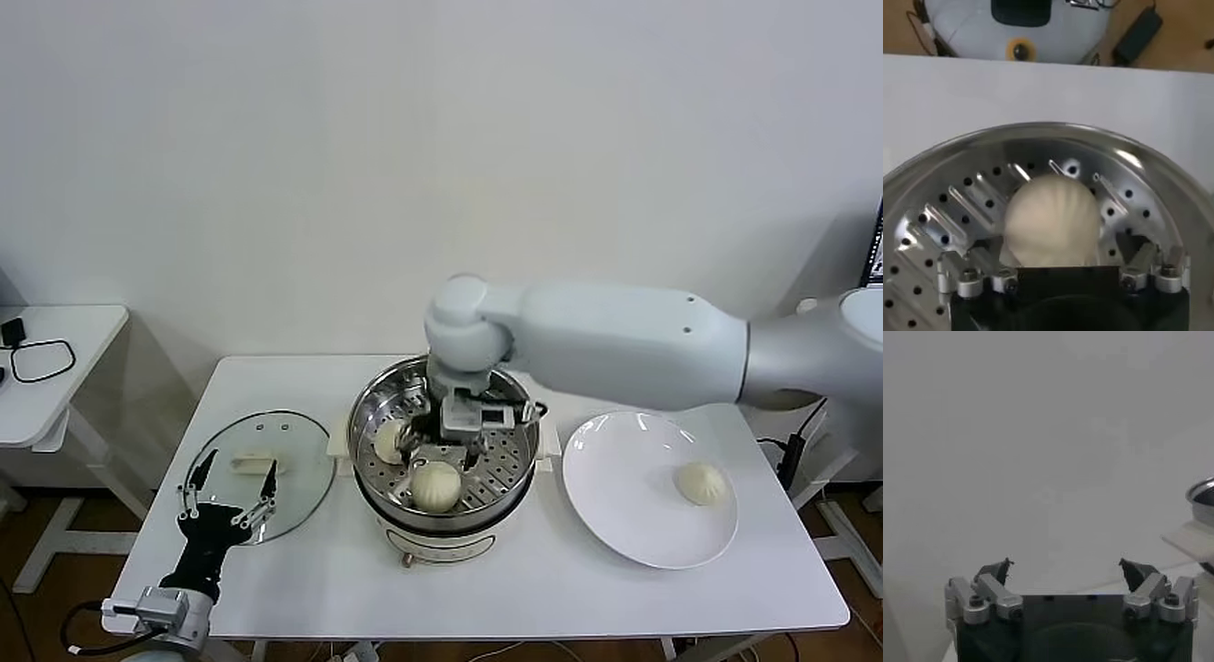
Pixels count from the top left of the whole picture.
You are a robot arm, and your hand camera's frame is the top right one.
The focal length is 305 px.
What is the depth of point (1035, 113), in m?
0.397
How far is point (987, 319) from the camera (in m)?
0.128
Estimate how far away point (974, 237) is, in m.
0.250
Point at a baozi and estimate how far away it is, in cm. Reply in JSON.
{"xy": [1053, 221], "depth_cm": 20.7}
